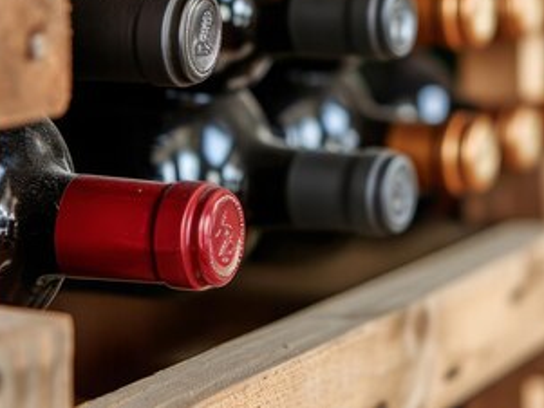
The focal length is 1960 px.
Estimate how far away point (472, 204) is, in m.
0.876
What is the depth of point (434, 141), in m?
0.765
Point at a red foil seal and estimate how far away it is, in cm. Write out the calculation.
Pixel: (149, 231)
Opposite edges: (56, 224), (243, 239)
Apparent size = √((243 − 56)² + (239 − 224)²) = 188 px
True size ≈ 5.4 cm
Distance from the camera = focal length × true size ÷ apparent size = 1960 × 5.4 ÷ 188 = 56.3 cm
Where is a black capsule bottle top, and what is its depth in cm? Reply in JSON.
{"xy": [121, 15], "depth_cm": 58.3}
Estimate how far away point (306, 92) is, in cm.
76.2
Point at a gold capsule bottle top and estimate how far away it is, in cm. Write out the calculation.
Pixel: (450, 152)
Opposite edges: (387, 138), (499, 163)
Apparent size = √((499 − 387)² + (163 − 138)²) = 115 px
True size ≈ 4.5 cm
Distance from the camera = focal length × true size ÷ apparent size = 1960 × 4.5 ÷ 115 = 76.7 cm
